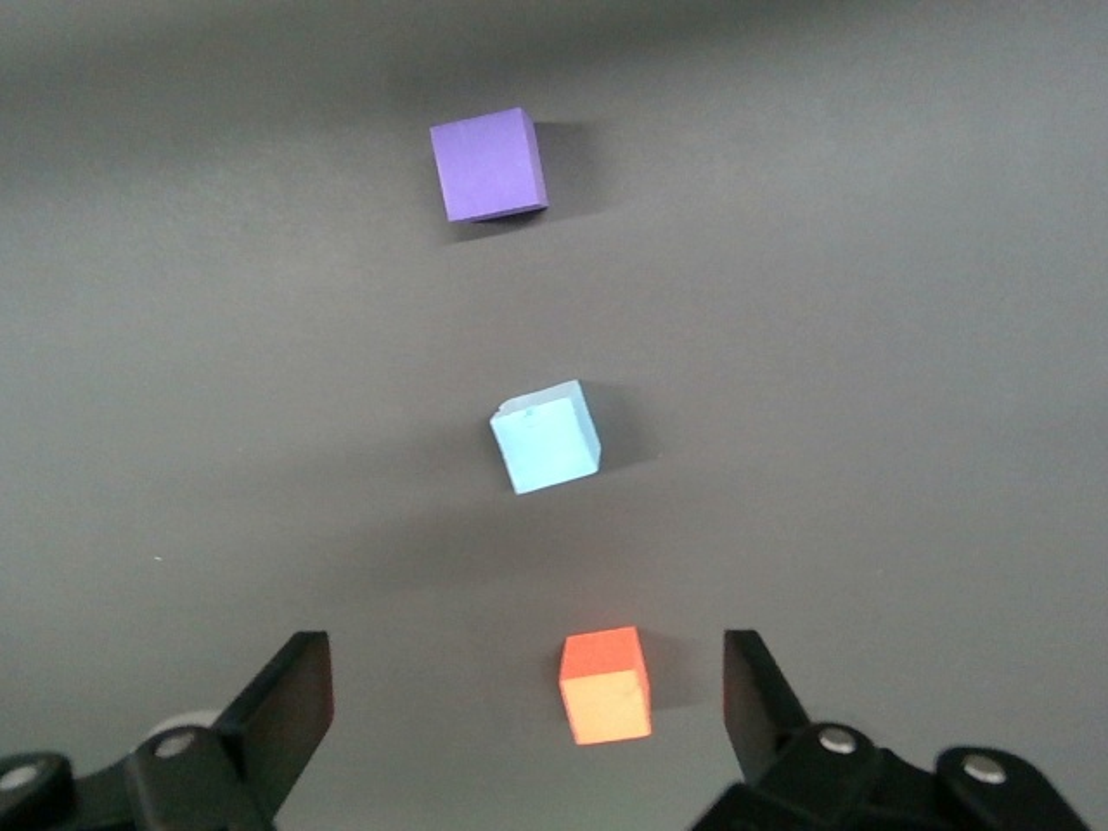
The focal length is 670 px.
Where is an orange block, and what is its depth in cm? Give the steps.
Location: (601, 679)
Opposite edges: (596, 632), (613, 739)
Span in pixels = sqrt((613 - 596)^2 + (739 - 632)^2) = 108 px
Actual span ≈ 8.4 cm
Distance = focal length * actual span / span in pixels = 670 * 8.4 / 108 = 52.1 cm
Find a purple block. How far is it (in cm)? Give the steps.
Location: (487, 154)
Opposite edges: (479, 117), (499, 215)
Span in pixels = sqrt((499 - 479)^2 + (215 - 117)^2) = 100 px
Actual span ≈ 6.2 cm
Distance = focal length * actual span / span in pixels = 670 * 6.2 / 100 = 41.5 cm
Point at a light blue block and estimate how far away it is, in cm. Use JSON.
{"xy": [547, 440], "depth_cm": 46.9}
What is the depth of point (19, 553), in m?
0.62
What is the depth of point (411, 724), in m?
0.62
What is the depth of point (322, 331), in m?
0.53
